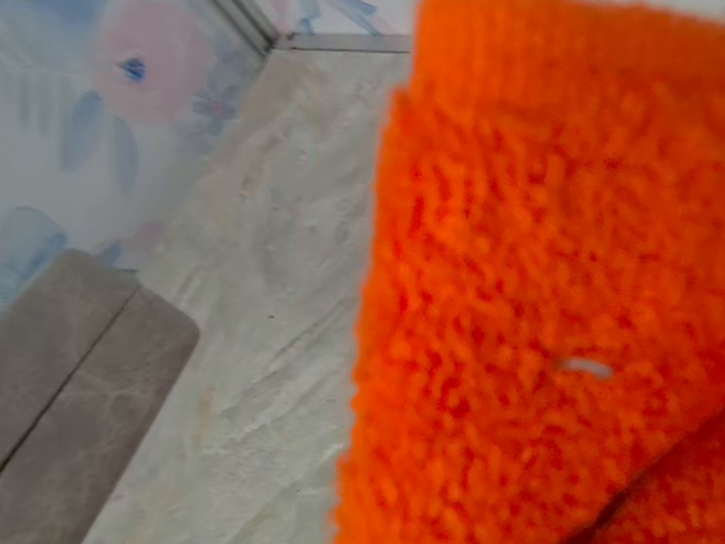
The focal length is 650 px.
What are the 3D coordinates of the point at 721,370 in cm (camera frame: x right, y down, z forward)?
(3.3, 0.8, 5.3)

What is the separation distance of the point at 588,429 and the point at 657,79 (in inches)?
1.24

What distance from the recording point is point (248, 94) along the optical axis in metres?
0.86

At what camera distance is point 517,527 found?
57 millimetres

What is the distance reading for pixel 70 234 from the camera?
0.82m

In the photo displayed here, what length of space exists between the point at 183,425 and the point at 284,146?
299mm

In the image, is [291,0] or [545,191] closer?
[545,191]

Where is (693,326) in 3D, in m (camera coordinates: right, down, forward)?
(0.030, 0.005, 0.054)

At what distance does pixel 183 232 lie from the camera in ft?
2.60

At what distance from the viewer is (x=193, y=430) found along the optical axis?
633 mm

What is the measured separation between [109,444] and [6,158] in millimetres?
692

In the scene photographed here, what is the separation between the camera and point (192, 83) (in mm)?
881

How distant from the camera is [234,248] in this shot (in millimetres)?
726

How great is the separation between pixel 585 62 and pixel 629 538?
0.04 m

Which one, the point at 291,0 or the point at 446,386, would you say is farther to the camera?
the point at 291,0

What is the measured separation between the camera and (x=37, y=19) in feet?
2.52

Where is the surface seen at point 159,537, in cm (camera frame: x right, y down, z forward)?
(-16.1, 21.0, 59.2)

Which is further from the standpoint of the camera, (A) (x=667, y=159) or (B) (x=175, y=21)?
(B) (x=175, y=21)

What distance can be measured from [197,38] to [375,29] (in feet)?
0.74

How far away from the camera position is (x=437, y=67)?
0.207 feet
